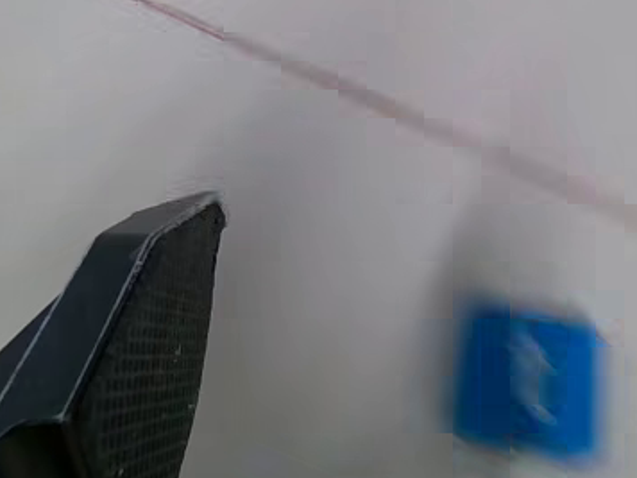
**Less than 4 cm from the camera: is that where the spot at pixel <195, 330> is? (yes/no)**
No

**I'd like the distance from the camera to the spot at pixel <6, 448>.**
Approximately 5.8 cm

**Depth to the spot at pixel <104, 305>, please.**
Approximately 6.7 cm

**Please determine how far apart the spot at pixel <394, 324> and the spot at pixel <144, 464> are.**
Approximately 8.5 cm

**Along the viewing direction, how far away is the spot at pixel <144, 464>?**
Approximately 7.3 cm

**What's the front-to-back distance from the spot at pixel <394, 324> to the spot at pixel <322, 110>, relative to the camera?**
Approximately 3.3 cm

**From where this photo was taken, how far away is the spot at pixel <2, 360>?**
Approximately 6.3 cm

